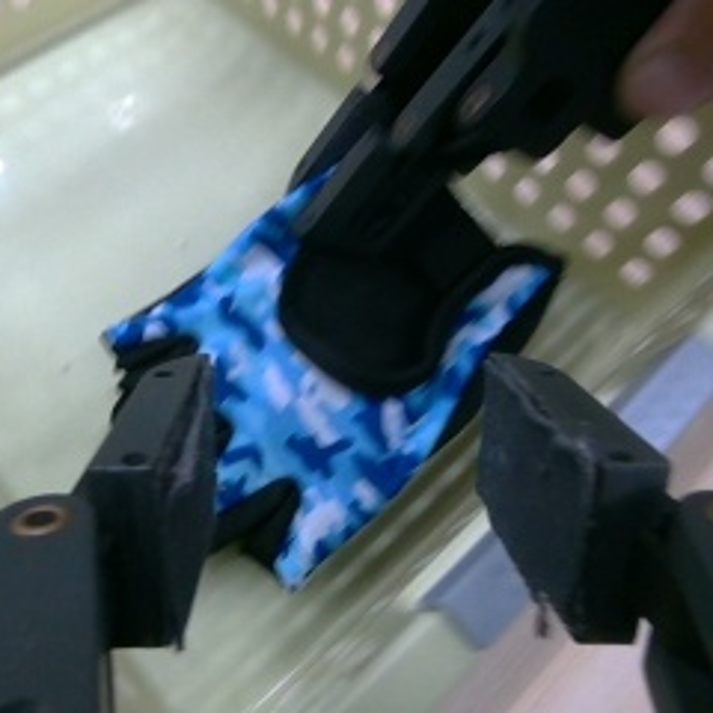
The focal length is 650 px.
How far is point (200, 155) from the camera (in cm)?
25.8
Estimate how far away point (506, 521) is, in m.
0.09
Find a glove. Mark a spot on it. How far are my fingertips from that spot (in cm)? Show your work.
Where the fingertips would meet: at (355, 399), depth ≈ 11.4 cm
Glove: at (346, 337), depth ≈ 17.6 cm
Forward = object depth - fingertip depth = 17.6 - 11.4 = 6.2 cm
Right of the fingertips ≈ 0.3 cm
Down from the fingertips ≈ -1.3 cm
Distance = sqrt(forward^2 + right^2 + down^2) = sqrt(6.2^2 + 0.3^2 + (-1.3)^2) = 6.3 cm
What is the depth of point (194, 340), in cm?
18.0
